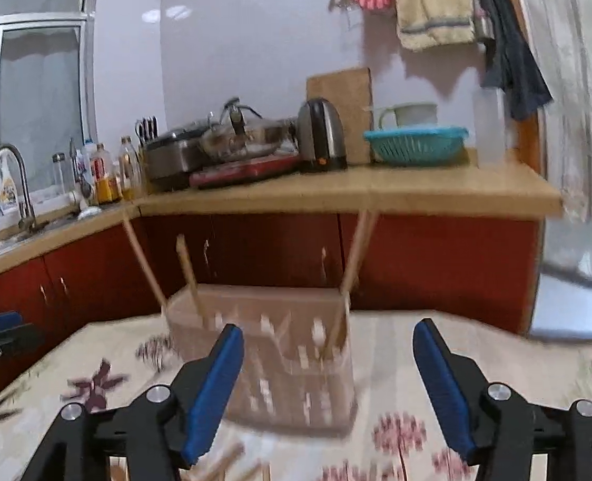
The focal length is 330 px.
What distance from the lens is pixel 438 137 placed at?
28.65 inches

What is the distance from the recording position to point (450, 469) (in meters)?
0.217

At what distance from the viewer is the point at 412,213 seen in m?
0.515

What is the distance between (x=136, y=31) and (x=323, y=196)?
5.421ft

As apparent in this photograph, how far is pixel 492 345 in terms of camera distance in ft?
1.229

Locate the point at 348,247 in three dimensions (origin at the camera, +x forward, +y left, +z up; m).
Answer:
(0.632, -0.103, -0.014)

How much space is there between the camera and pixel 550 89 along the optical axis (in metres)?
0.843

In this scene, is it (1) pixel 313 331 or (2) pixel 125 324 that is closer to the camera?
(1) pixel 313 331

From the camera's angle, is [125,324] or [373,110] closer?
[125,324]

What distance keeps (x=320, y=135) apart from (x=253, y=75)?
61.8 cm

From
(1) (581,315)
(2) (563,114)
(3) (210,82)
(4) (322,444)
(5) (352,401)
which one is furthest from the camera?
(3) (210,82)

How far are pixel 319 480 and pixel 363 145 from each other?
0.982 m

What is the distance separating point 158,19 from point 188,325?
1968 mm

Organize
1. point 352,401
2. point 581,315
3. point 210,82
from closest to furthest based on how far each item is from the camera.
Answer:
point 352,401
point 581,315
point 210,82

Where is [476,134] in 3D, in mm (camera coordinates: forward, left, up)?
(707, -458, 279)

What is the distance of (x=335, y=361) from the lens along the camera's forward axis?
0.264 meters

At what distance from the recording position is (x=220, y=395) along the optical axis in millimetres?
91

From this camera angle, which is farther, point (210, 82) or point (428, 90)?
point (210, 82)

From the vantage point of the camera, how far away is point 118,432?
6.6cm

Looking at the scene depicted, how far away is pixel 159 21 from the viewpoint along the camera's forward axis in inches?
58.11

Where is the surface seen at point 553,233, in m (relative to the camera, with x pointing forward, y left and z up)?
(0.993, -1.024, 0.035)

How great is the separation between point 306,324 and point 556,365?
331mm

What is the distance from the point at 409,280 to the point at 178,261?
0.694m
